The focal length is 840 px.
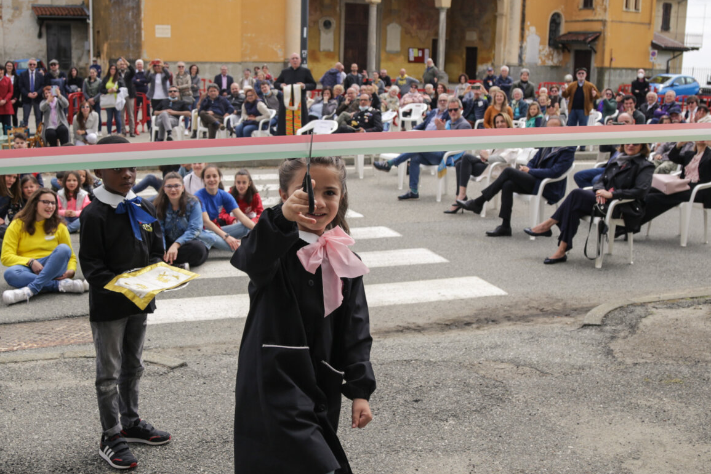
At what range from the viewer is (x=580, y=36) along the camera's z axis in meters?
46.0

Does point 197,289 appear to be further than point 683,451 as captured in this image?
Yes

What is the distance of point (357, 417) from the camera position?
3.17 meters

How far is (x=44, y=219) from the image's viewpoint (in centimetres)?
853

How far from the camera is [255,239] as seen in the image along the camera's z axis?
2.95 m

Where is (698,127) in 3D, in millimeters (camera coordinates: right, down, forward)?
(1958, -630, 4889)

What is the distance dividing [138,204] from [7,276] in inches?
162

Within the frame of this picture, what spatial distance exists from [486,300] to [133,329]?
447 centimetres

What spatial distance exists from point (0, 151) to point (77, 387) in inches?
94.1

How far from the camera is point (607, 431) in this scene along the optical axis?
5.08 meters

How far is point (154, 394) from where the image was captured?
18.1ft

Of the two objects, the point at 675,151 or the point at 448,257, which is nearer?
the point at 448,257

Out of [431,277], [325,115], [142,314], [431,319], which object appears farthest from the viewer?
[325,115]

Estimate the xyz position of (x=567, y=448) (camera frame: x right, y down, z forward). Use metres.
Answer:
(1.20, 1.20, 4.85)

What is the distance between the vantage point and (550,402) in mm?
5499

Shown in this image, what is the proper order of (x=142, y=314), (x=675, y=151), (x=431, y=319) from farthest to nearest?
(x=675, y=151) > (x=431, y=319) > (x=142, y=314)

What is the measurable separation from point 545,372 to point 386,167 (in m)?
10.4

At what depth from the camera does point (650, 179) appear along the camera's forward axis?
9.81 metres

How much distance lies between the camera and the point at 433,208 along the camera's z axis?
1347 centimetres

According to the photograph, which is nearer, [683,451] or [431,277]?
[683,451]

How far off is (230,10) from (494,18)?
17.0 metres

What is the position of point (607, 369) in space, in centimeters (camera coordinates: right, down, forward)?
(181, 95, 616)

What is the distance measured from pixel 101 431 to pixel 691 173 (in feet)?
27.6
